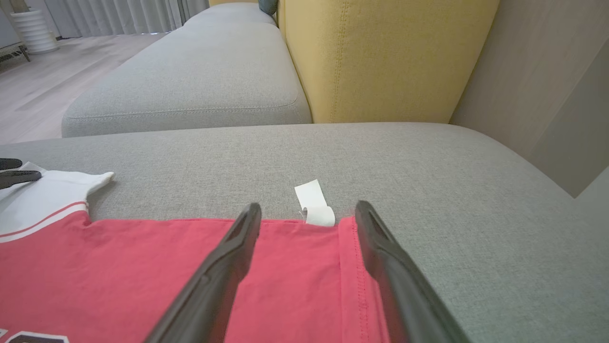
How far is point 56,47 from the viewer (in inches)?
92.54

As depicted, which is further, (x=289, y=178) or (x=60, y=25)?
(x=60, y=25)

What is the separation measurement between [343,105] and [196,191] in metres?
0.352

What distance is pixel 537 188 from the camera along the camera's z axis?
272mm

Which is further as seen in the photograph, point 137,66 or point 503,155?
point 137,66

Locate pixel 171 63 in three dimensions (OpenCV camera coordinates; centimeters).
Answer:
(-34.9, -33.3, 60.4)

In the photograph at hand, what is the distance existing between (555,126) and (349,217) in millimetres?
410

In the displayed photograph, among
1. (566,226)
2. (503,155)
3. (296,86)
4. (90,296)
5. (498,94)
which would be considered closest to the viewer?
(90,296)

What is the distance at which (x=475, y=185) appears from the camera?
0.265 meters

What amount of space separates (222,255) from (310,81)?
56.1 cm

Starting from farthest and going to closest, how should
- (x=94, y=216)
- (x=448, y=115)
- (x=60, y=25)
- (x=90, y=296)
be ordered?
(x=60, y=25) > (x=448, y=115) > (x=94, y=216) > (x=90, y=296)

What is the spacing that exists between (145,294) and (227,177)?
0.130 m

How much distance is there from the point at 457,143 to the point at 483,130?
186mm

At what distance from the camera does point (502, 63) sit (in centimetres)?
41.3

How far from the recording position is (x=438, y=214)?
0.225 metres

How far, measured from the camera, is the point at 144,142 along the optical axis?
1.042ft

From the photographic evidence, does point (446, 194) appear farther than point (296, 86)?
No

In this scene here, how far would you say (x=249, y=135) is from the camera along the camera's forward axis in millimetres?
338

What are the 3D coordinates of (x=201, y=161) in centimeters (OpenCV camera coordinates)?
(-12.1, -3.4, 27.4)

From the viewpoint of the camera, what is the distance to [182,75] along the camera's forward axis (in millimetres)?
552

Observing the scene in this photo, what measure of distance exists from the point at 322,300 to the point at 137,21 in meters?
4.013

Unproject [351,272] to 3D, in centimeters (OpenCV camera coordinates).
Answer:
(3.4, 5.9, 16.8)

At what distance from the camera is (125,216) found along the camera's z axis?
20.6 centimetres
